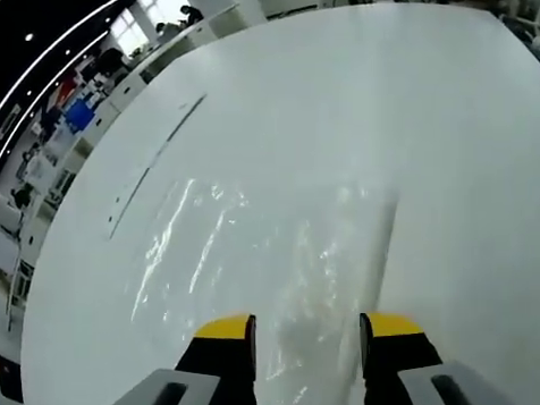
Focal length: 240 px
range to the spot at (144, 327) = 18.8 centimetres
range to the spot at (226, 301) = 16.8 centimetres
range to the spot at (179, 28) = 333.1 centimetres
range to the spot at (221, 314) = 16.3 centimetres
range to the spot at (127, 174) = 38.1 centimetres
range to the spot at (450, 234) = 12.2 centimetres
